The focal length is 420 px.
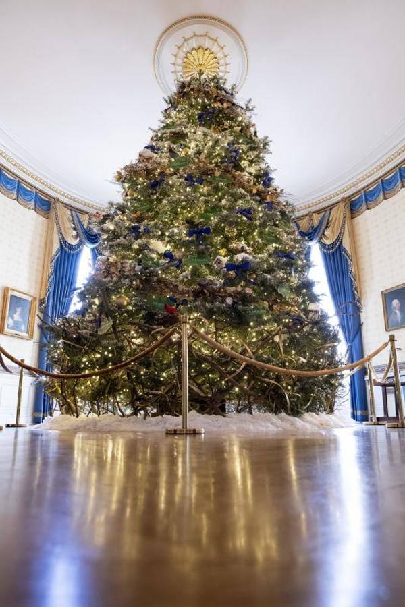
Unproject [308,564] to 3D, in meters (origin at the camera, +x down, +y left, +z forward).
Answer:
(0.14, -0.06, 0.22)

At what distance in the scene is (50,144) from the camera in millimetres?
7965

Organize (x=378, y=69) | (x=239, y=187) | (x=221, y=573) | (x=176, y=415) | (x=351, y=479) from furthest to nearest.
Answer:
(x=378, y=69)
(x=239, y=187)
(x=176, y=415)
(x=351, y=479)
(x=221, y=573)

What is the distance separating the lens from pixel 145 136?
7957mm

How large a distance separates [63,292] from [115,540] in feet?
29.0

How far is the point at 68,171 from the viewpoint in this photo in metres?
8.77

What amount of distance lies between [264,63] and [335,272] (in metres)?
4.31

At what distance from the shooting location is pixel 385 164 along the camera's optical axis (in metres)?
8.05

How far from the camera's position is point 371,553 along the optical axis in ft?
0.77

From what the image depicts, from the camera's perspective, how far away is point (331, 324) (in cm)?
395

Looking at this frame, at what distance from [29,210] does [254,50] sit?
5105 mm

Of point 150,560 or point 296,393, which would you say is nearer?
point 150,560

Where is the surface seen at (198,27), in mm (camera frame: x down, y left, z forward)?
(-3804, 60, 5734)

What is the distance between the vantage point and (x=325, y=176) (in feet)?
29.6

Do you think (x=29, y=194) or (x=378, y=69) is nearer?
(x=378, y=69)

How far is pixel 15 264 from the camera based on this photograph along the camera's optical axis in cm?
795

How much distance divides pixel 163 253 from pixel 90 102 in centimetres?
464

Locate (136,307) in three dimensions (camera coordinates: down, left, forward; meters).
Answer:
(0.04, 0.57, 3.58)

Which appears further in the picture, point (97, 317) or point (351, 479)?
point (97, 317)

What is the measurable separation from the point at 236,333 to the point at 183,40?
468cm

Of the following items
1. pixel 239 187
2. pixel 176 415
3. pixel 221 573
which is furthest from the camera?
pixel 239 187

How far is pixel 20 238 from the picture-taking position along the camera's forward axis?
26.5 ft

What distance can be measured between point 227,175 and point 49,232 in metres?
5.54
